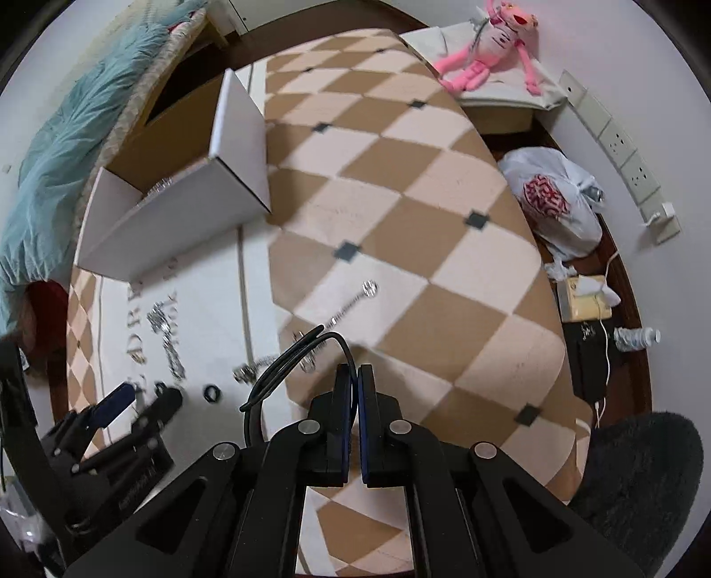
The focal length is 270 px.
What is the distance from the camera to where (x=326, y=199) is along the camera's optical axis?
0.577ft

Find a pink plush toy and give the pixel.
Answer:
[489, 49]

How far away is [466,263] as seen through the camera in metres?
0.148

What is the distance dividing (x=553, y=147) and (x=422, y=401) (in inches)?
31.26

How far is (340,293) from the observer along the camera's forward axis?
16.1 cm

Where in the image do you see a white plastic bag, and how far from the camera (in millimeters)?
[556,195], 384 millimeters

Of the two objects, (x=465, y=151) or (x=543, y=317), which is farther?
(x=465, y=151)

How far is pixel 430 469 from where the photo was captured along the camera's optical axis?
0.196 feet

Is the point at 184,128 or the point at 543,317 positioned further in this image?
the point at 184,128

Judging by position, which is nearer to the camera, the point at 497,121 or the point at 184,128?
the point at 184,128

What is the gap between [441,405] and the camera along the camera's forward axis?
0.137 m

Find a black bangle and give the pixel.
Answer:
[284, 364]

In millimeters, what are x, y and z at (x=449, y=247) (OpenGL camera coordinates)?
(56, 32, -152)

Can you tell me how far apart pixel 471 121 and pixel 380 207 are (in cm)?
57.9

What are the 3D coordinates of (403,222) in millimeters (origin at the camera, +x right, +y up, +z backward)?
(30, 49, -161)

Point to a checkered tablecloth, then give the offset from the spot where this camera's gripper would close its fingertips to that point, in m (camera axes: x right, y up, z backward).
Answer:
(400, 222), offset (0.028, 0.085, -0.032)

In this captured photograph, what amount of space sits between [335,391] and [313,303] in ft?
0.238

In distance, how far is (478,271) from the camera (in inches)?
5.74

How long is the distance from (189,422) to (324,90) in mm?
310

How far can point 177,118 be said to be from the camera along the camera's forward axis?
0.546 ft

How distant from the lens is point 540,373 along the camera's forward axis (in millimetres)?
127
